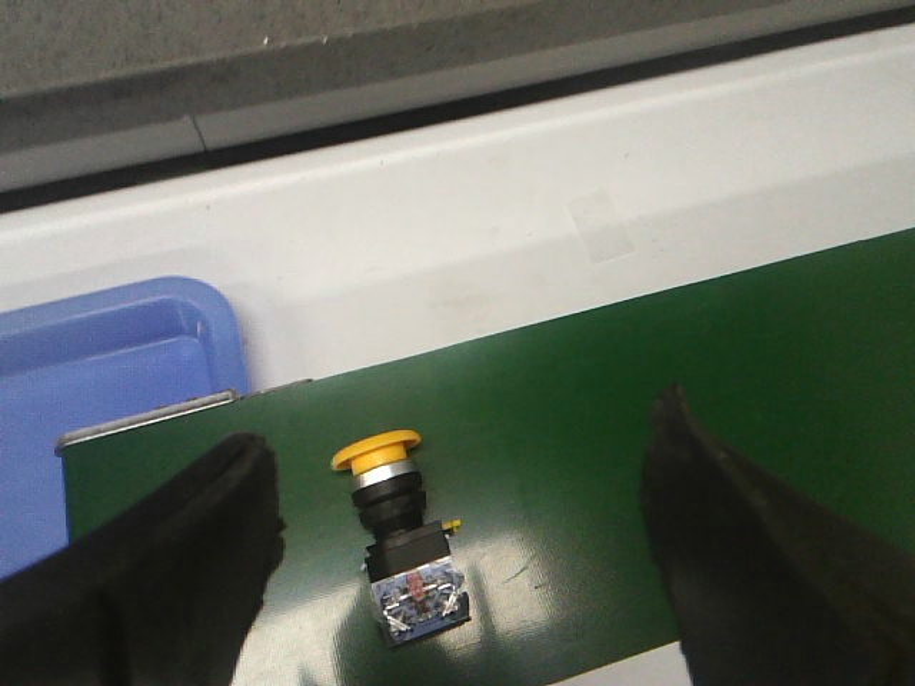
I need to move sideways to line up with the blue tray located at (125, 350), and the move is 17.2 cm left.
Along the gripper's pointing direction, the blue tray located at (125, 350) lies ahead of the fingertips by 24.9 cm.
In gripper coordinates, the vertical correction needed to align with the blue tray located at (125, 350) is 7.7 cm down.
